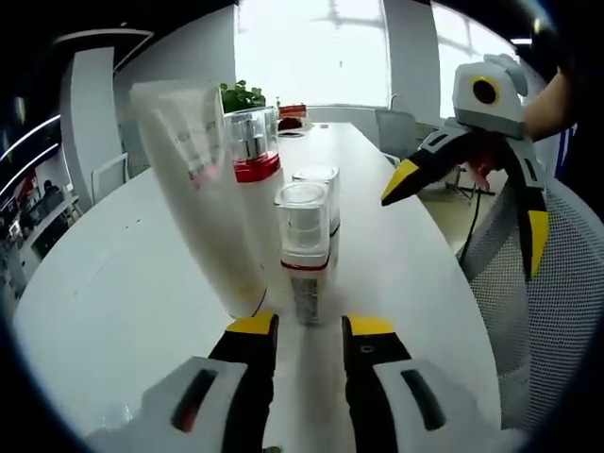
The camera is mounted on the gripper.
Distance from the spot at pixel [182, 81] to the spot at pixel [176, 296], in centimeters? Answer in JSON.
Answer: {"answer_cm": 21.7}
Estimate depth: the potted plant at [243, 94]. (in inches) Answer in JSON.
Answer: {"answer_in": 27.6}
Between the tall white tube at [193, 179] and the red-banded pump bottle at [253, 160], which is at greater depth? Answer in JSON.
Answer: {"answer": "red-banded pump bottle"}
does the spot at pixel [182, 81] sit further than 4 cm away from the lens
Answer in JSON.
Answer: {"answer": true}
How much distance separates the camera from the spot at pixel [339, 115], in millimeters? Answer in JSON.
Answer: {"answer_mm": 2026}
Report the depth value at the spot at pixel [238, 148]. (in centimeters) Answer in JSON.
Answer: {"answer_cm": 11.9}
